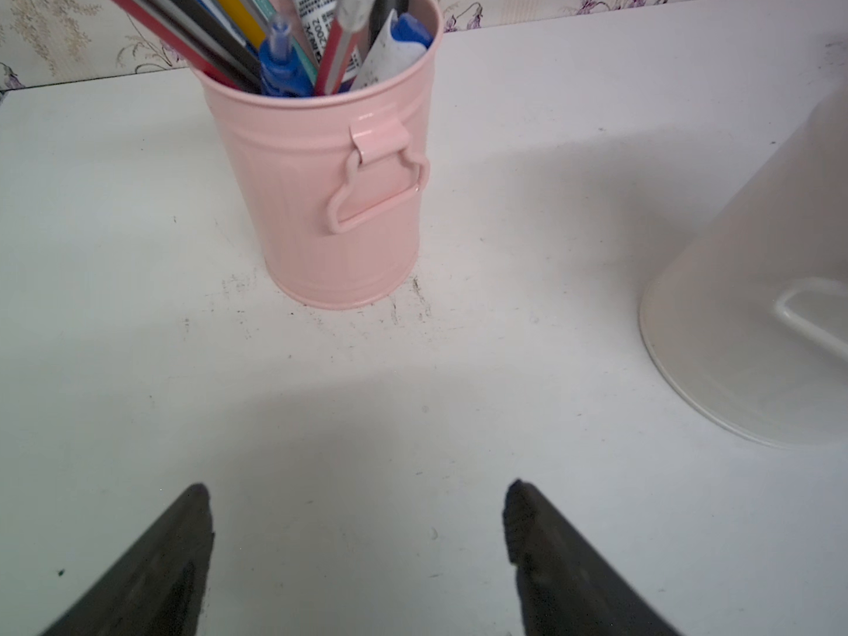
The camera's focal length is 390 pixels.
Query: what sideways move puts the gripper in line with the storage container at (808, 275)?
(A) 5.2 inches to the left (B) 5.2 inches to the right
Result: (B) 5.2 inches to the right
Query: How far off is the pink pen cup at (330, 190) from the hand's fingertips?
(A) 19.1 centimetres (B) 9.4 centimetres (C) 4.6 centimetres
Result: (B) 9.4 centimetres
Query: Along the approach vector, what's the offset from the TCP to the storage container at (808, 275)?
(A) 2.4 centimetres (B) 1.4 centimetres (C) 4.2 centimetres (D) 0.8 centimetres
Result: (C) 4.2 centimetres
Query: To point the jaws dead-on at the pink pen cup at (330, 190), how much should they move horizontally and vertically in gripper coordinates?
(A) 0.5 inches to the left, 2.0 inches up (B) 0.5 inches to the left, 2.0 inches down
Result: (A) 0.5 inches to the left, 2.0 inches up
